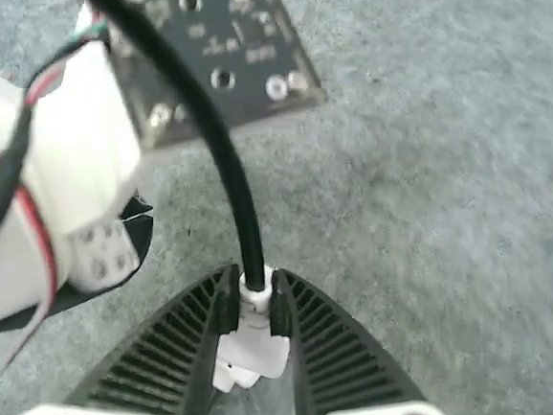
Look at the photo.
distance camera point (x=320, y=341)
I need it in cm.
10.0
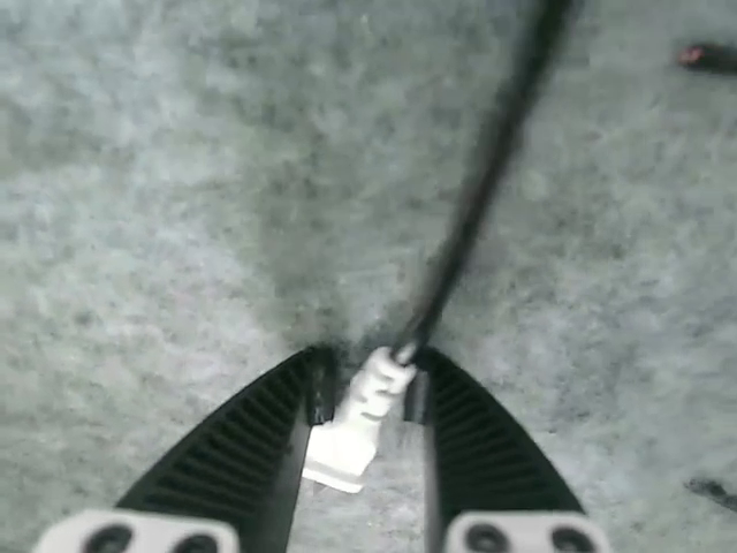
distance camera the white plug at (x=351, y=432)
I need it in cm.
13.7
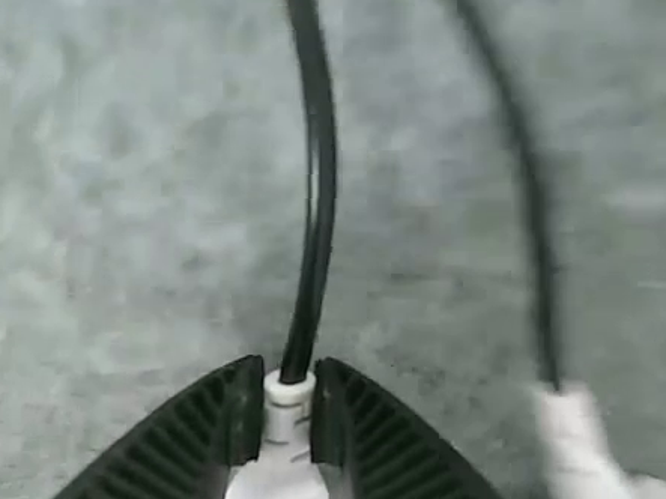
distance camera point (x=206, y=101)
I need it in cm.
11.7
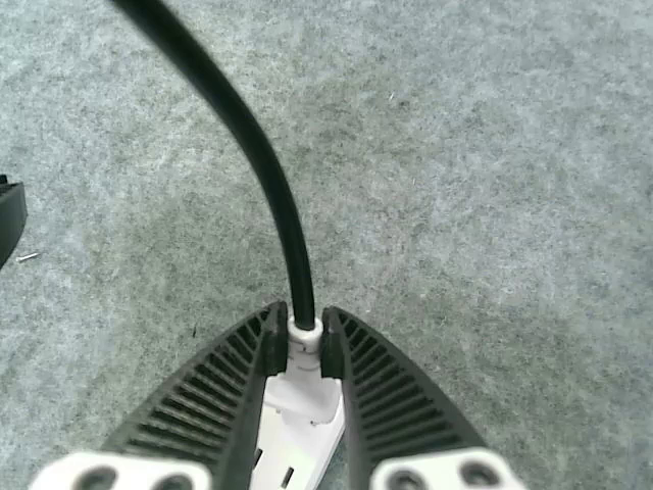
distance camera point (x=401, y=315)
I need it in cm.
18.1
